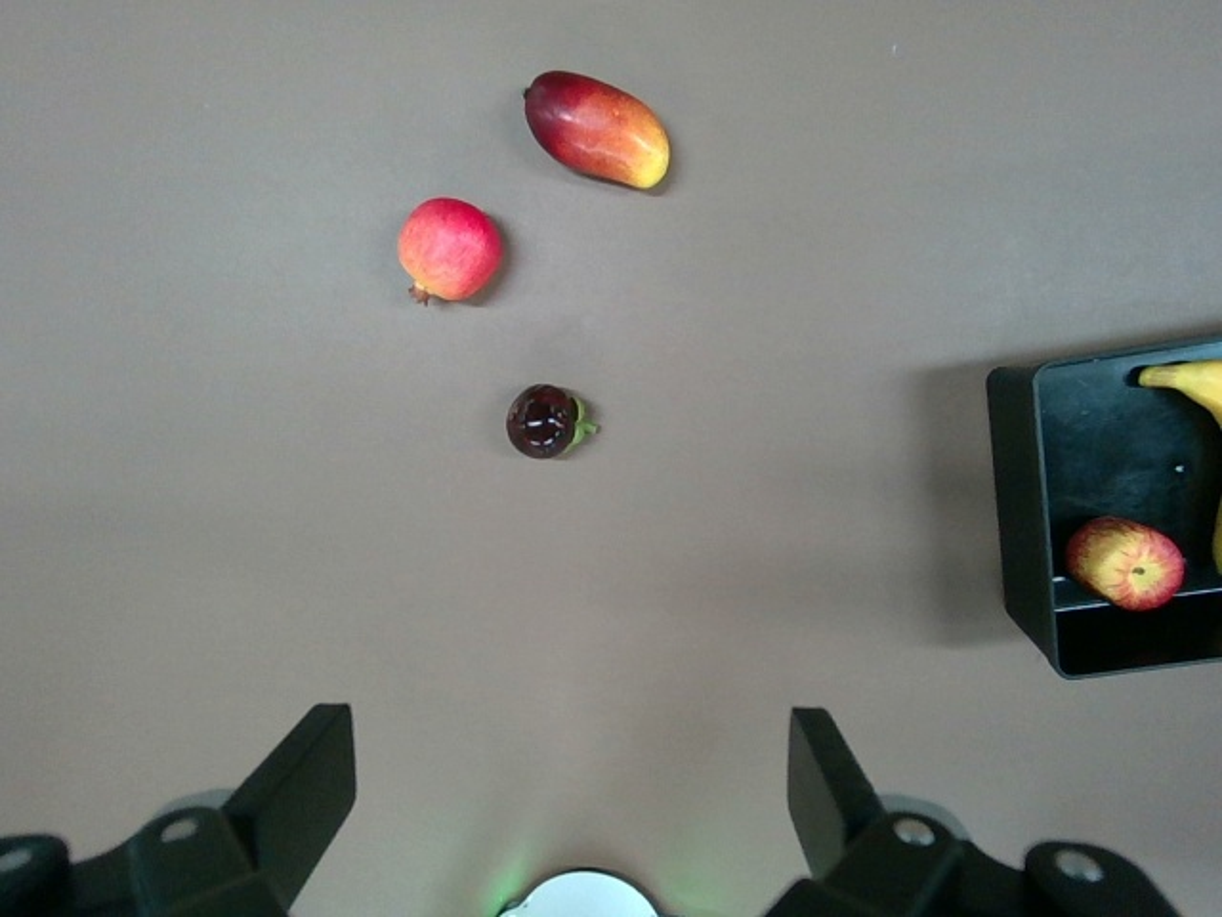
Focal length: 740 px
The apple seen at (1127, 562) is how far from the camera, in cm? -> 57.4cm.
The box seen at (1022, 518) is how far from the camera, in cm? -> 58.2cm.
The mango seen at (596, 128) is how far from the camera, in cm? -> 55.7cm.
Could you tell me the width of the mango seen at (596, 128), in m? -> 0.066m.
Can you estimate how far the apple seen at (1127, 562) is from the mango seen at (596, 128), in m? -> 0.531m.
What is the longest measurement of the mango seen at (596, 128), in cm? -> 12.1cm.
